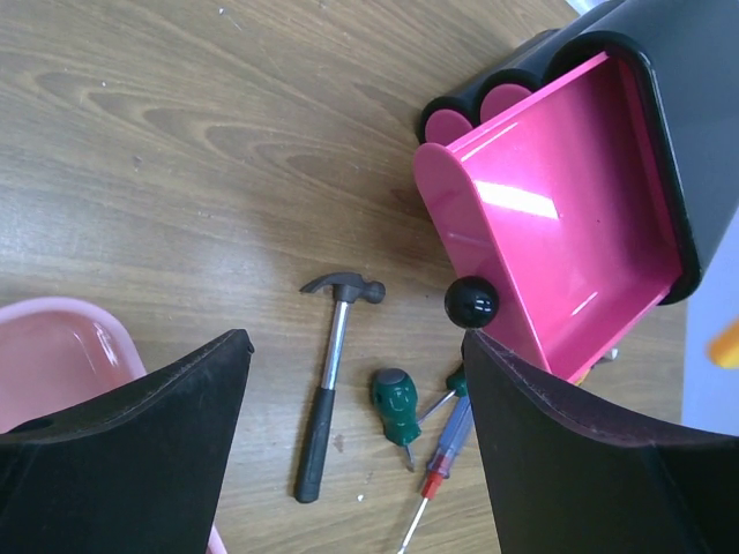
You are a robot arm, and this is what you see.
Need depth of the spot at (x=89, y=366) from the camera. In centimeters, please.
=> It's about 24.2 centimeters away.
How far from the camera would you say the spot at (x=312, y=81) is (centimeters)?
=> 32.8 centimeters, roughly.
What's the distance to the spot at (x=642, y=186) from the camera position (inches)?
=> I'd say 12.7 inches.
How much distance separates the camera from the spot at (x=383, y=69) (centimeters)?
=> The spot at (x=383, y=69) sits about 36.9 centimeters away.
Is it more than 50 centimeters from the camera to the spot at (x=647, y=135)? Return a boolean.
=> false
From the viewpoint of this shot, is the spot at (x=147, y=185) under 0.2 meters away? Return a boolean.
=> false
